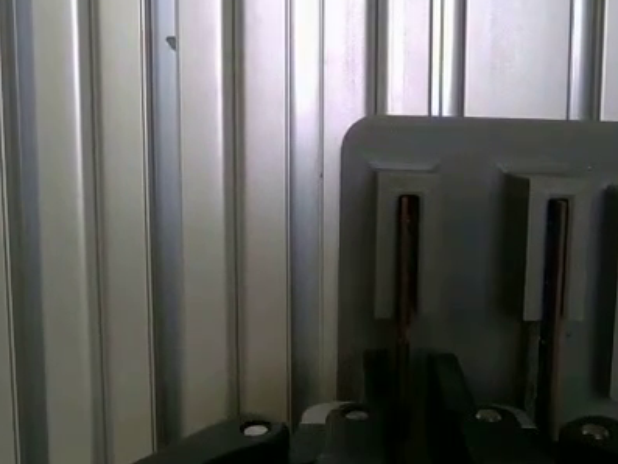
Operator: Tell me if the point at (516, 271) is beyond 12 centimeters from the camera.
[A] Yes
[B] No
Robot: A
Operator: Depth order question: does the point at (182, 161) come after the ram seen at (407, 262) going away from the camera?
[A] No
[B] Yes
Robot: B
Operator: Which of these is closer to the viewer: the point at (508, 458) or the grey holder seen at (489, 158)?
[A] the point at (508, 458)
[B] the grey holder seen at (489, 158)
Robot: A
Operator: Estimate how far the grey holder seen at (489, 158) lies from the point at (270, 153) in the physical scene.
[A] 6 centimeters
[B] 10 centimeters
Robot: A
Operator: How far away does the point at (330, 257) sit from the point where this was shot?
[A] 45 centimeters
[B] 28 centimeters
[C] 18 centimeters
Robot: C
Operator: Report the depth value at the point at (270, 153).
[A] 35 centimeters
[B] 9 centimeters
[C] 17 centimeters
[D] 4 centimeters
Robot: C
